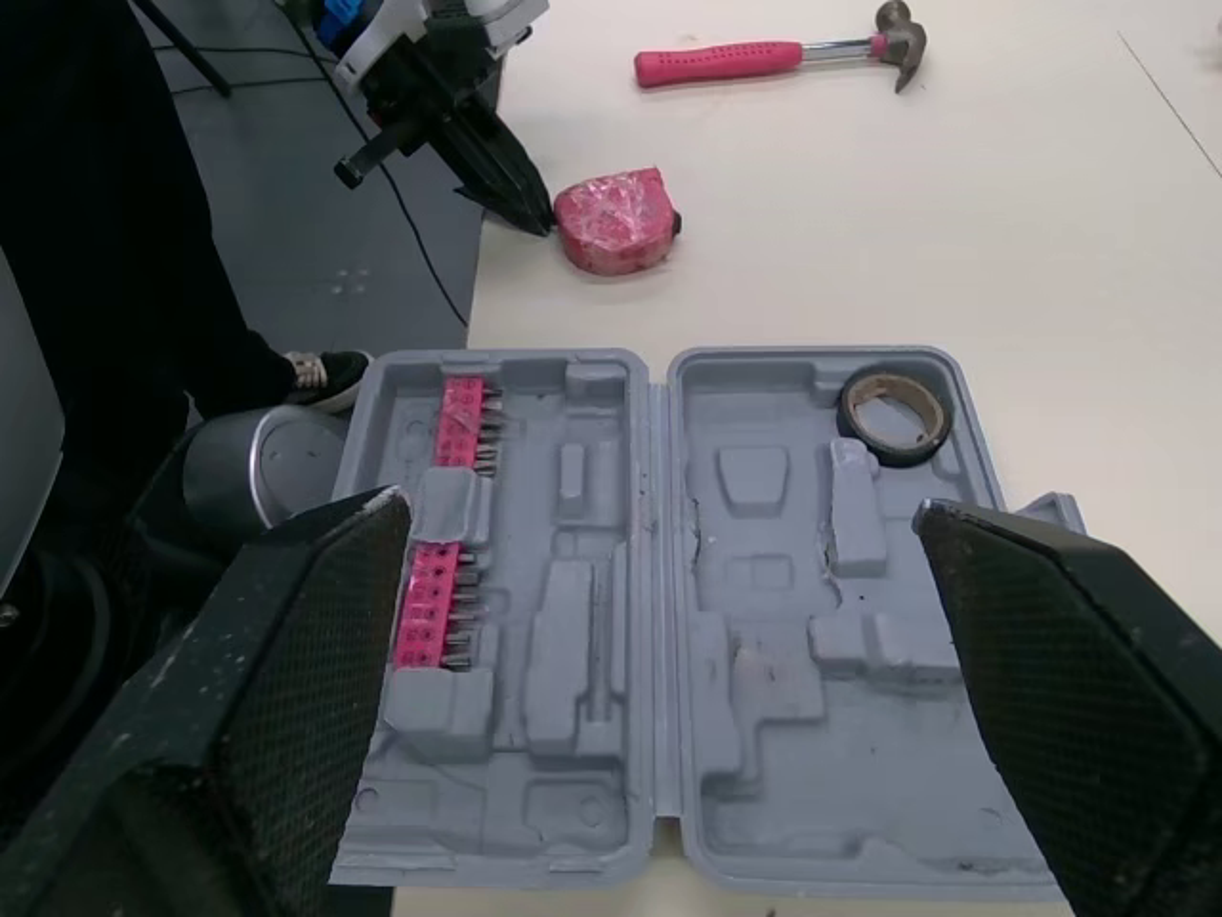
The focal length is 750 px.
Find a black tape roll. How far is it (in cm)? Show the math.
Position in the image: (871, 383)
Edge pixels: (846, 386), (938, 448)
Size in pixels = √((938 − 846)² + (448 − 386)²) = 111 px
True size ≈ 4.3 cm
Depth = focal length × true size / size in pixels = 750 × 4.3 / 111 = 29.1 cm
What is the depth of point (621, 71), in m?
0.471
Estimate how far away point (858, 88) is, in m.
0.444
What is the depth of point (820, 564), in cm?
27.3
